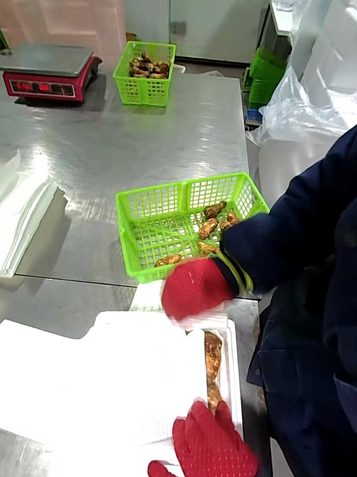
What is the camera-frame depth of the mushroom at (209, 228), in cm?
58.7
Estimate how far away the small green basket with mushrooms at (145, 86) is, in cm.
91.4
